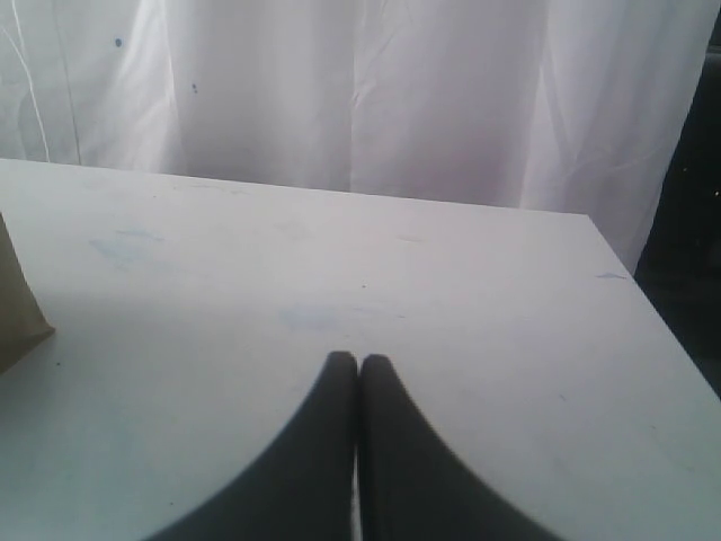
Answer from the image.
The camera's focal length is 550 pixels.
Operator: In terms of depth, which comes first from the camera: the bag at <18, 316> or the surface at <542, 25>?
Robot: The bag at <18, 316>.
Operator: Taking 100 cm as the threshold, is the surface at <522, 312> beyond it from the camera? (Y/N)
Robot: N
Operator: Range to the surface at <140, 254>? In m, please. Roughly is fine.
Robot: It's 0.55 m away.
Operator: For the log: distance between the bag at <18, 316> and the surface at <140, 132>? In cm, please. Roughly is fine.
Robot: It comes to 48 cm.
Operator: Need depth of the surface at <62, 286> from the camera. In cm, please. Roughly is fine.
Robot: Roughly 49 cm from the viewpoint.
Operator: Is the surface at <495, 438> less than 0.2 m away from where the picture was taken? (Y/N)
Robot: N
